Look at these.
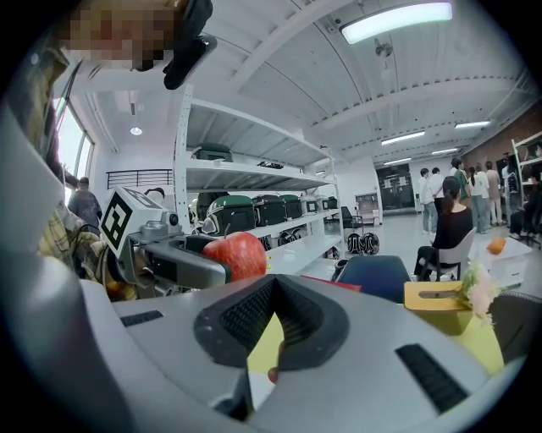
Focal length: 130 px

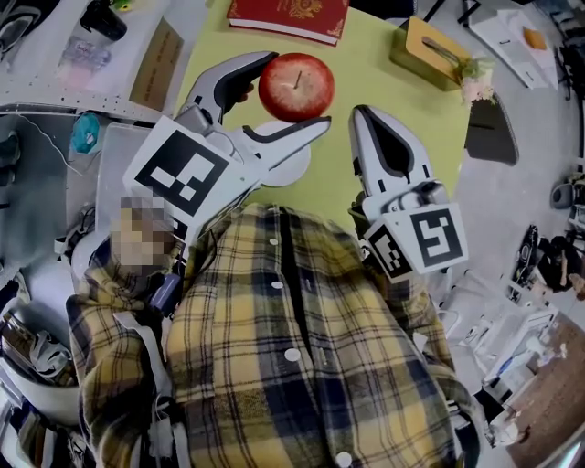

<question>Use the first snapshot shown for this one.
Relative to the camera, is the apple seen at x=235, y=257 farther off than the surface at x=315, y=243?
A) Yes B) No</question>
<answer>B</answer>
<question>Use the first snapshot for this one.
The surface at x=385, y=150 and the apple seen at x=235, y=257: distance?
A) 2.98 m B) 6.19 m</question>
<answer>B</answer>
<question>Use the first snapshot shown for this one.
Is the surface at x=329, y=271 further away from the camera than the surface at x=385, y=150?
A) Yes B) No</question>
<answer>B</answer>
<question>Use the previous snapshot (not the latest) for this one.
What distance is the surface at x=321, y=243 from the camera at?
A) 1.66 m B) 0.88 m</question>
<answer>A</answer>
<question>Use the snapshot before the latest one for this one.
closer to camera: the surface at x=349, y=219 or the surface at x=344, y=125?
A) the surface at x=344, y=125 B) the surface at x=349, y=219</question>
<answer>A</answer>
